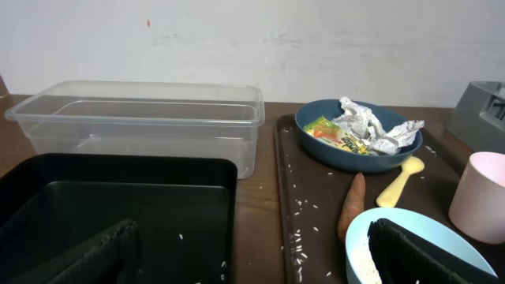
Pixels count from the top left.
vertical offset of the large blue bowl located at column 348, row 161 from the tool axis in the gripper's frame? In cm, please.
Down by 11.3 cm.
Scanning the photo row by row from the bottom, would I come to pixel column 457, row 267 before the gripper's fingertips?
Yes.
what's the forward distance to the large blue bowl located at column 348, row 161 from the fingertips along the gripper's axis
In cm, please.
About 24.5 cm.
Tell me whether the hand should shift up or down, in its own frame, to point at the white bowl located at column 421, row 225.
Down.
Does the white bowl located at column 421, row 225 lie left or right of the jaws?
Right.
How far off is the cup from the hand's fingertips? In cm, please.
About 30.4 cm.
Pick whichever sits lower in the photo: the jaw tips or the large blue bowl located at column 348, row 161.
The jaw tips.
